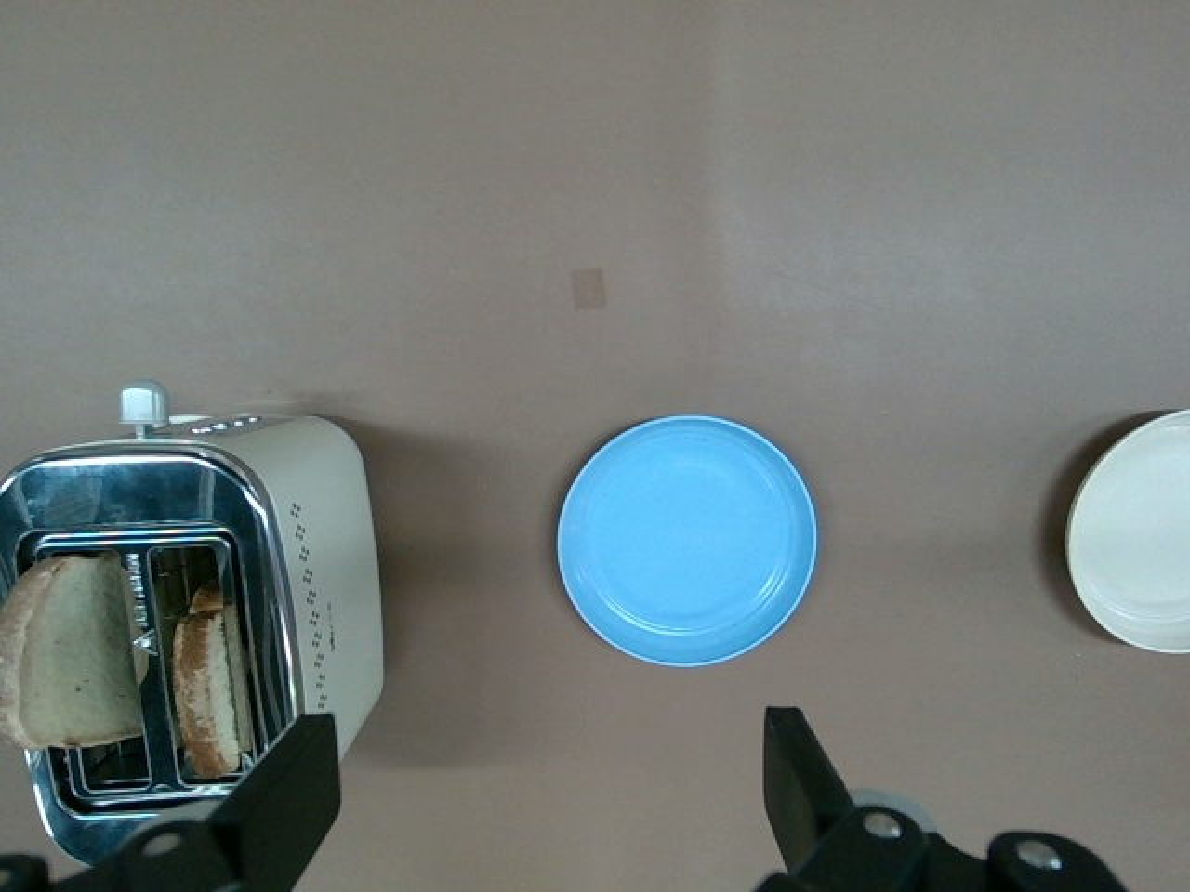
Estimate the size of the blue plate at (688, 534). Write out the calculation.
Real size ≈ 19.9 cm
Edges: (558, 541), (815, 541)
Apparent size = 815 − 558 = 257 px
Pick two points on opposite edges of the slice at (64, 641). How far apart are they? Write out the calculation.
Real size ≈ 9.8 cm
Edges: (58, 558), (72, 745)
Apparent size = √((72 − 58)² + (745 − 558)²) = 188 px
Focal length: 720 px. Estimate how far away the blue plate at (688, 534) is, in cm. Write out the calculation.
Distance from the camera = focal length × real size / apparent size = 720 × 19.9 / 257 = 55.8 cm
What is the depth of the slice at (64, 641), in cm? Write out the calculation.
Distance from the camera = focal length × real size / apparent size = 720 × 9.8 / 188 = 37.5 cm
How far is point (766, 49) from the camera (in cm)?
51.8
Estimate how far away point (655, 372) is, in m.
0.552
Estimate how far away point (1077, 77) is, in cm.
52.6
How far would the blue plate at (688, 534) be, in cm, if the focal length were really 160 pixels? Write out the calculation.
Distance from the camera = focal length × real size / apparent size = 160 × 19.9 / 257 = 12.4 cm
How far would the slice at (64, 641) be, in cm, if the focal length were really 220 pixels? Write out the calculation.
Distance from the camera = focal length × real size / apparent size = 220 × 9.8 / 188 = 11.5 cm
